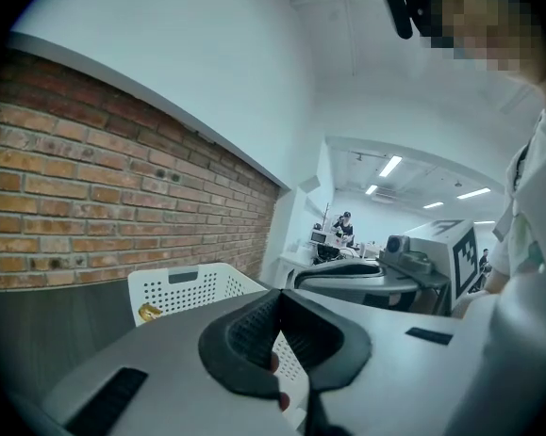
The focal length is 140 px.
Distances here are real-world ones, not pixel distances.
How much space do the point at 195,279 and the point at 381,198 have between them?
6.790 meters

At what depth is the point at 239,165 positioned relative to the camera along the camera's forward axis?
2.970ft

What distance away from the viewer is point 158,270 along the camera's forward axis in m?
0.260

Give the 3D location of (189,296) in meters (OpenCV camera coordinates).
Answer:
(-0.222, 0.205, 0.318)

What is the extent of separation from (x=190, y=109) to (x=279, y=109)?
732 millimetres

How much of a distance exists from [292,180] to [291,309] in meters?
1.460

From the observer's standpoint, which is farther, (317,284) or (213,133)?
(213,133)

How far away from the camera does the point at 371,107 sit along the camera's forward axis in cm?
120.9

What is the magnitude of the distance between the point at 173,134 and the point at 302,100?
1317 mm

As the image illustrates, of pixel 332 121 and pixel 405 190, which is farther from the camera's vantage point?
pixel 405 190

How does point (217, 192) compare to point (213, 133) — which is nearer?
point (213, 133)

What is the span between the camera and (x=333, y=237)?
8.371ft

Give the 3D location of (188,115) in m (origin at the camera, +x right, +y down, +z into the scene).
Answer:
(-0.317, -0.381, 0.421)

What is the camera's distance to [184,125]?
0.518m

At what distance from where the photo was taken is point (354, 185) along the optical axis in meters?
5.342

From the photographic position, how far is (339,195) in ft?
18.920

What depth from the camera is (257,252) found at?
4.599 ft

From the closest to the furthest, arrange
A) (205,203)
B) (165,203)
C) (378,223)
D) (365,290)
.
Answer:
(365,290)
(165,203)
(205,203)
(378,223)

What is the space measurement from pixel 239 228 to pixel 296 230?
2.848ft

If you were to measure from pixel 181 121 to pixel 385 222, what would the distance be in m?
6.788

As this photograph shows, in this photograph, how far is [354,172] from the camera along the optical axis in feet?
13.920

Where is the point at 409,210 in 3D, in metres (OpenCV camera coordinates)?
(5.743, -0.337, 4.558)

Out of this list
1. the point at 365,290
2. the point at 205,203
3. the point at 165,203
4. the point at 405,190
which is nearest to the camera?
the point at 365,290
